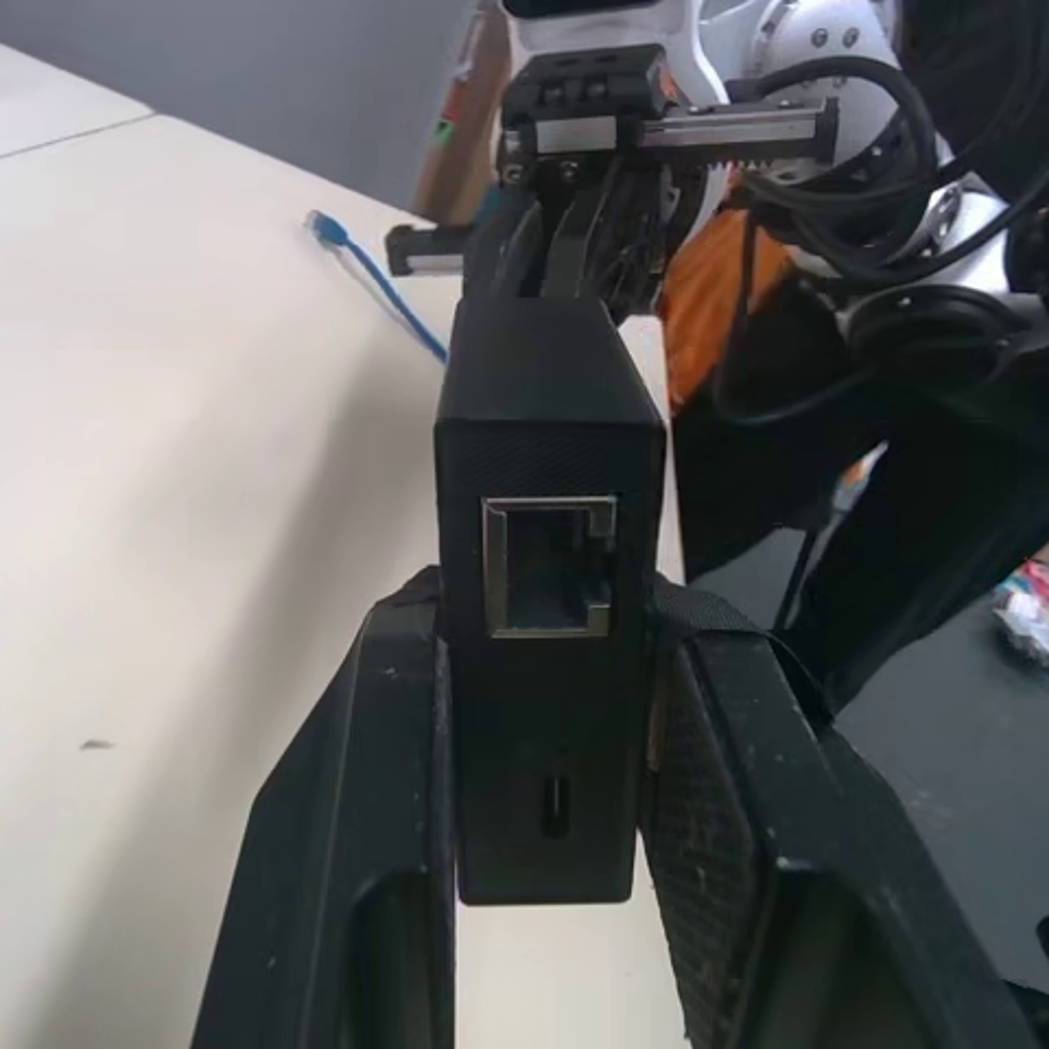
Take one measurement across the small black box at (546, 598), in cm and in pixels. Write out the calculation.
Physical size ~ 1.8 cm
Edge pixels: (444, 598), (645, 598)
Size in pixels = 645 - 444 = 201 px
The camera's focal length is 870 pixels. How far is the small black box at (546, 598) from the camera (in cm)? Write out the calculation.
Distance = focal length * physical size / size in pixels = 870 * 1.8 / 201 = 7.8 cm
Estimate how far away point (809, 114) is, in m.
0.185
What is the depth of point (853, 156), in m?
0.292
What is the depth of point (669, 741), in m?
0.077
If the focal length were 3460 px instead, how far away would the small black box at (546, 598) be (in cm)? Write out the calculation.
Distance = focal length * physical size / size in pixels = 3460 * 1.8 / 201 = 31.0 cm
